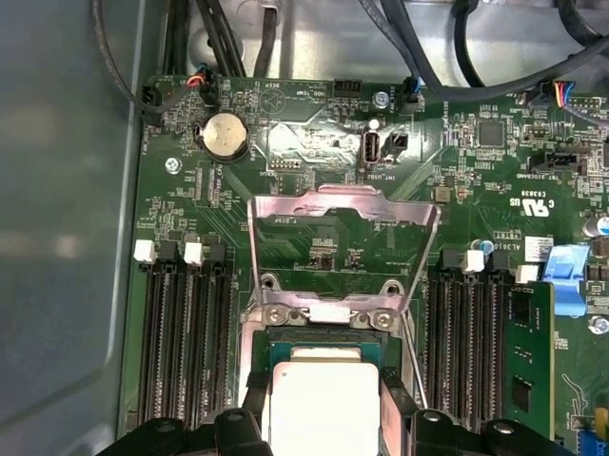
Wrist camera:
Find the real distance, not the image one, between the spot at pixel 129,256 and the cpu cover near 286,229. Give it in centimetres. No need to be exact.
That's roughly 7 cm.
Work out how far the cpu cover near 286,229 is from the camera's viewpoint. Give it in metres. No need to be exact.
Its depth is about 0.17 m.
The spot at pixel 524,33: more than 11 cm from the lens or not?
yes
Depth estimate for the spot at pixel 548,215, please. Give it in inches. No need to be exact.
It's about 7 in away.
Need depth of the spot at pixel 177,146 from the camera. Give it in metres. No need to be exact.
Roughly 0.17 m from the viewpoint.
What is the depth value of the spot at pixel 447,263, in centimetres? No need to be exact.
Estimated at 15 cm.
